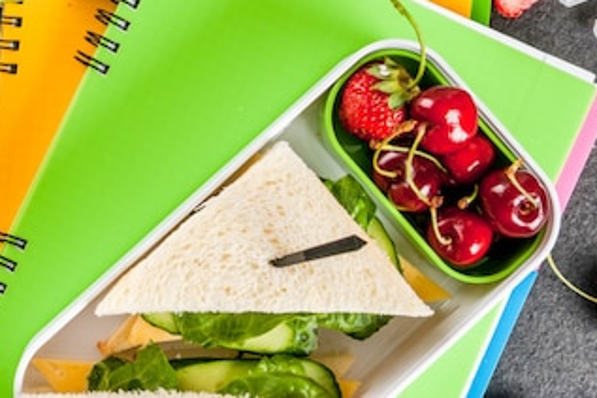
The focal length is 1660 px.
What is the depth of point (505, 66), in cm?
57.1
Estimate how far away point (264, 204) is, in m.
0.538
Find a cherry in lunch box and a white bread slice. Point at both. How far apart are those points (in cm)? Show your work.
Cherry in lunch box: at (407, 176), depth ≈ 52.3 cm
White bread slice: at (247, 251), depth ≈ 52.9 cm
Gap across the image ≈ 5.6 cm
Depth gap = 52.9 − 52.3 = 0.6 cm
Straight-line distance = √(gap across the image² + depth gap²) = √(5.6² + 0.6²) = 5.6 cm
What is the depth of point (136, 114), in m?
0.575
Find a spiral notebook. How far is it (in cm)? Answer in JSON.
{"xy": [72, 16], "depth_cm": 59.4}
